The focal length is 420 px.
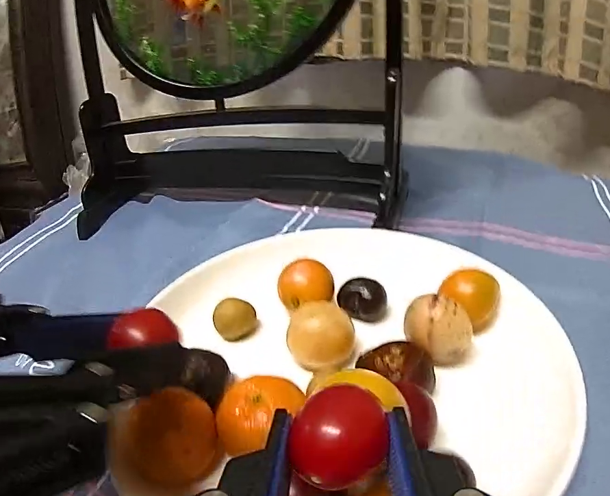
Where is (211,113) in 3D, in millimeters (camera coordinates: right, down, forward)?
(-95, -137, 405)

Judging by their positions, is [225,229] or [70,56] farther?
[70,56]

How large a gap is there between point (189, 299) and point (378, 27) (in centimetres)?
72.7

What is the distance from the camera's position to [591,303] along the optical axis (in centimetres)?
24.6

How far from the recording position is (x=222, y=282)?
29.2cm

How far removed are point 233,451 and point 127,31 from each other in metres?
0.427

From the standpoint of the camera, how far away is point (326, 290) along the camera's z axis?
0.856ft

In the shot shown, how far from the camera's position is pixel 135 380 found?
13.0cm

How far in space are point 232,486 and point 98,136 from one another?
1.567 ft

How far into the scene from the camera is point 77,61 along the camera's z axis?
129.0 centimetres

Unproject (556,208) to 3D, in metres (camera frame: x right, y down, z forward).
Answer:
(0.245, -0.047, 0.363)

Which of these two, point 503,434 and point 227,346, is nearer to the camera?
point 503,434

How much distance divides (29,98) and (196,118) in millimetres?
1204

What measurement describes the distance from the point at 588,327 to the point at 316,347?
0.181 meters

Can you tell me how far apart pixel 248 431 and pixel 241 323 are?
3.84 inches

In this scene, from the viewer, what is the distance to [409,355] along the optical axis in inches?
8.05

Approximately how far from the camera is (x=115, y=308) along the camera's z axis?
30.9 cm

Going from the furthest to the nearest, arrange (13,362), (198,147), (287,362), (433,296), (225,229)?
(198,147), (225,229), (13,362), (287,362), (433,296)

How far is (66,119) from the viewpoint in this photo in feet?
4.452

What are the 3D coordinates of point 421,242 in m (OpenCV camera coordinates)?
(0.083, -0.005, 0.293)

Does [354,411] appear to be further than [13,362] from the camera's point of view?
No

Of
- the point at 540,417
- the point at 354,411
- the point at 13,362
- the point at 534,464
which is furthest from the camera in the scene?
the point at 13,362

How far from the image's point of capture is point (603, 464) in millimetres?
150
